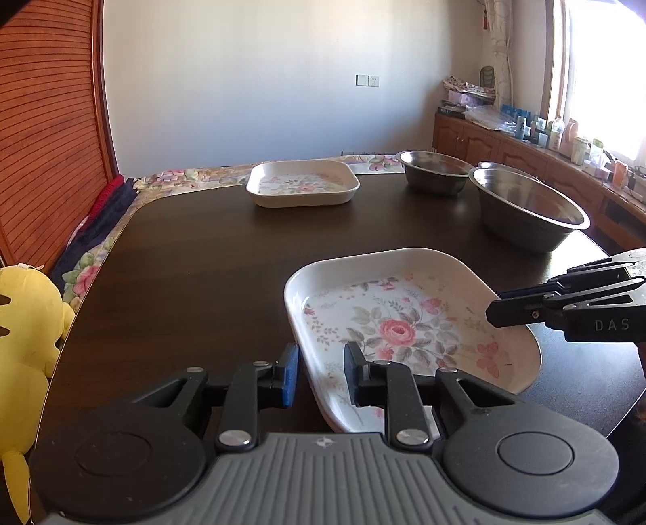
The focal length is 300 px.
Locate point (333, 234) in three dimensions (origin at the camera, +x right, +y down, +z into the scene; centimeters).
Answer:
(0.9, -5.0, 31.5)

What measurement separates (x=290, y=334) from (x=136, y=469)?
0.543ft

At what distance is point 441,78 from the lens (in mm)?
1830

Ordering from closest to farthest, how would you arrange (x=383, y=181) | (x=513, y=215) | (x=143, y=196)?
(x=513, y=215), (x=383, y=181), (x=143, y=196)

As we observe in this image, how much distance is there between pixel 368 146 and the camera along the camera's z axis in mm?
2119

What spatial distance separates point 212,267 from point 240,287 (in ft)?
0.14

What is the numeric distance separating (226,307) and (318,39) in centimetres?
212.3

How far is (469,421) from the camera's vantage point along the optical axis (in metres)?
0.06

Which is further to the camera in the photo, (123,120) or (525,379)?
(123,120)

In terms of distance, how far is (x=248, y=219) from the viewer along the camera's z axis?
0.34 metres

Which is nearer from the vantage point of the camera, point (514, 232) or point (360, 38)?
point (514, 232)

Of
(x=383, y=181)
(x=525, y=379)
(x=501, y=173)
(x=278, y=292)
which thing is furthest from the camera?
(x=383, y=181)

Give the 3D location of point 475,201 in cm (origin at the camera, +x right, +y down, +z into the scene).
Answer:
(23.0, -12.3, 41.1)

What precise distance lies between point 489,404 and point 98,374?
0.23 meters

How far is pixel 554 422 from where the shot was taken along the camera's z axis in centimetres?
5.2

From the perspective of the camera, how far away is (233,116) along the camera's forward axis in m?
1.78

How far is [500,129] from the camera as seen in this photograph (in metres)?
1.46

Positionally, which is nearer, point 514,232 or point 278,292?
point 278,292

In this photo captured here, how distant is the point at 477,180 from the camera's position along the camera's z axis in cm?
33.3

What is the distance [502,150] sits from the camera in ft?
4.78

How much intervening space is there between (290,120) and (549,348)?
2108 mm

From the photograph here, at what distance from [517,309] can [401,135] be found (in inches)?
90.40

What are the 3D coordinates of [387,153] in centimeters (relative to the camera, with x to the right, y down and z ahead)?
(48.7, -100.1, 217.4)
